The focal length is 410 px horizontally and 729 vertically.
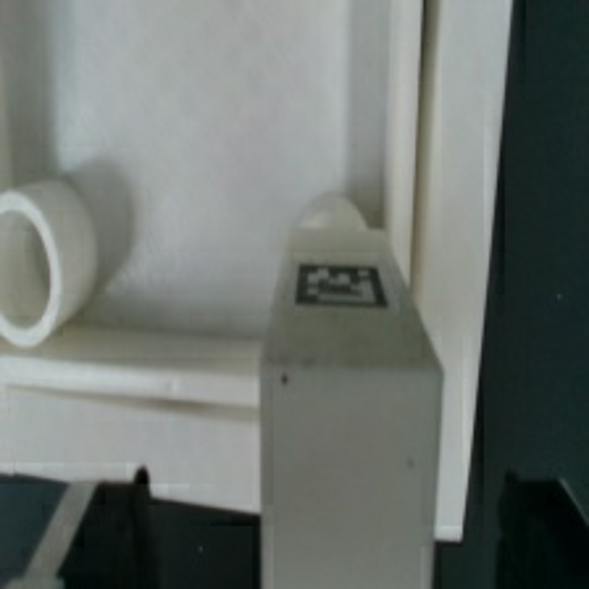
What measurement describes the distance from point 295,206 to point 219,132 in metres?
0.035

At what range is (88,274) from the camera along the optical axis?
0.558ft

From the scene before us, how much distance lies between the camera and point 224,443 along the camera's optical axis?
0.156m

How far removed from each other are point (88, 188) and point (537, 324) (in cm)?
18.6

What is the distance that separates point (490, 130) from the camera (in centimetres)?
13.1

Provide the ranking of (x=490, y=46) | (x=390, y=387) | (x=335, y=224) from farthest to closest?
(x=335, y=224), (x=490, y=46), (x=390, y=387)

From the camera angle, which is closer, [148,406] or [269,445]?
[269,445]

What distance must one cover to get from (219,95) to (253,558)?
0.384 ft

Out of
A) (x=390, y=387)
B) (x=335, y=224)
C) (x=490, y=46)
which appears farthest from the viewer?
(x=335, y=224)

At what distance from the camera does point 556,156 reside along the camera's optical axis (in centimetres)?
15.7

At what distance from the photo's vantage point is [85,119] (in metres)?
0.170

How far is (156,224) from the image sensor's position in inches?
6.81

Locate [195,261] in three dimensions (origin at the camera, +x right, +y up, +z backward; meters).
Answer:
(-0.043, 0.007, -0.174)

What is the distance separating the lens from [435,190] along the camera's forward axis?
13.5 cm

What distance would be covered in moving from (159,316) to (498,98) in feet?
0.450

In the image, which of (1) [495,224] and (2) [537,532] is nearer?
(2) [537,532]

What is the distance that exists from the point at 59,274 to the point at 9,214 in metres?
0.026

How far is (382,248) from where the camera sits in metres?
0.116

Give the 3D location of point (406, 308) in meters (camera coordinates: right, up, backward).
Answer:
(0.022, -0.002, -0.086)

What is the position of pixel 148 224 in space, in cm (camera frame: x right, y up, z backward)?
(-6.3, 1.5, -17.3)

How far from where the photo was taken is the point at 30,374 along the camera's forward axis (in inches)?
6.25

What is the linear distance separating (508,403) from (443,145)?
0.076 meters
